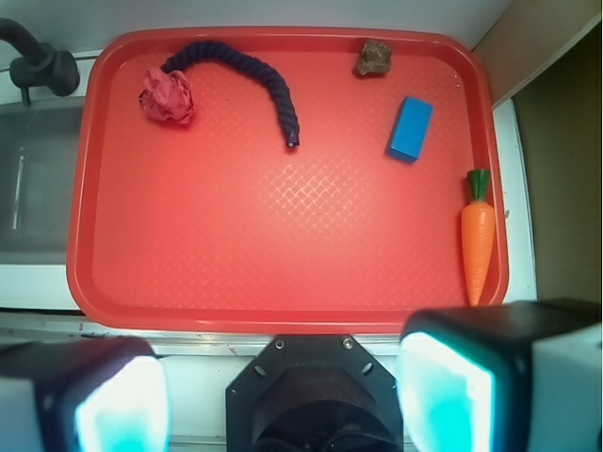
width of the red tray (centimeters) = 42.7
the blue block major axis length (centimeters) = 6.6
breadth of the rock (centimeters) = 3.4
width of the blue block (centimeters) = 3.5
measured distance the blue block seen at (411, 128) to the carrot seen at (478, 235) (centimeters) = 12.5
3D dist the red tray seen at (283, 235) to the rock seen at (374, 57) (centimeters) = 20.8
